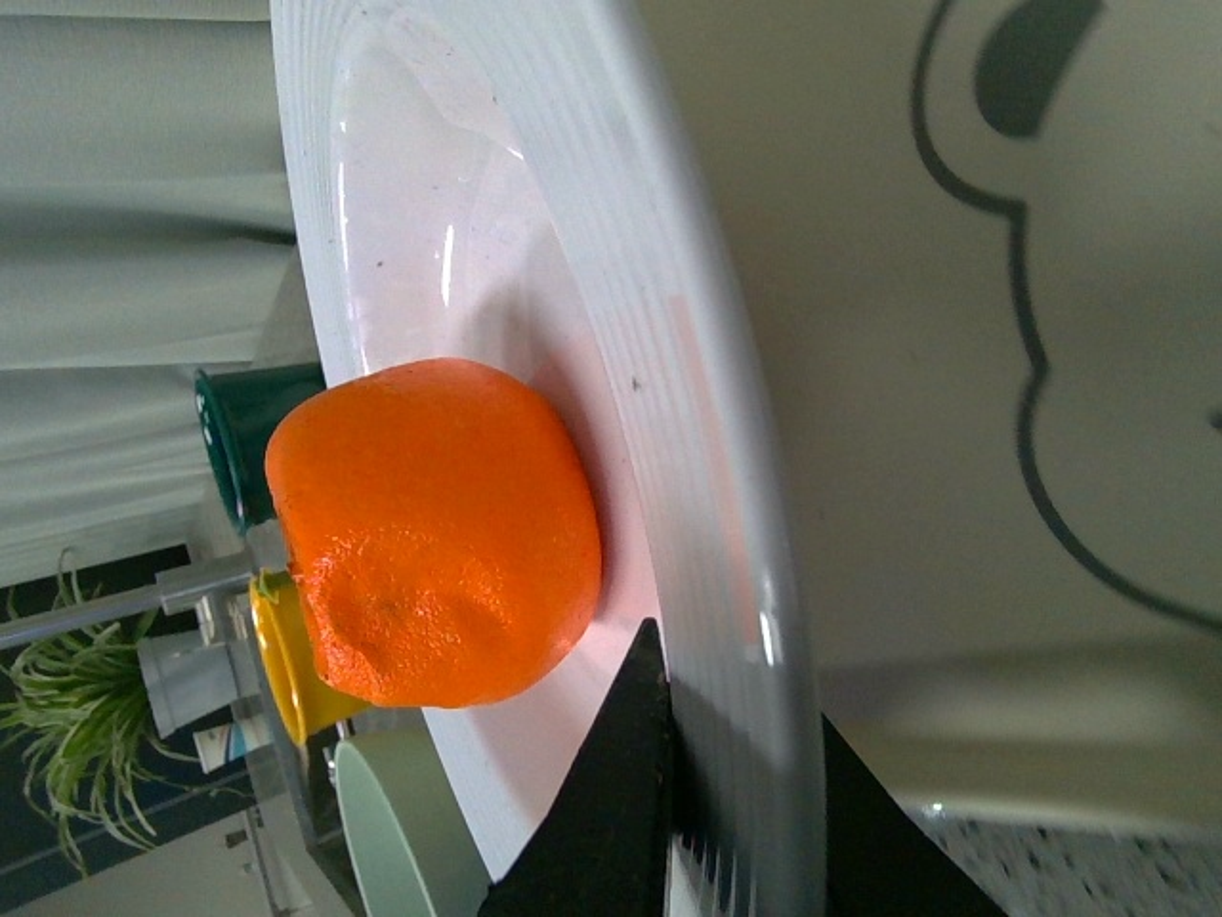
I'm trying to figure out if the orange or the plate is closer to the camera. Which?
the plate
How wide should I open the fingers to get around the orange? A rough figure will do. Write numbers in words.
five centimetres
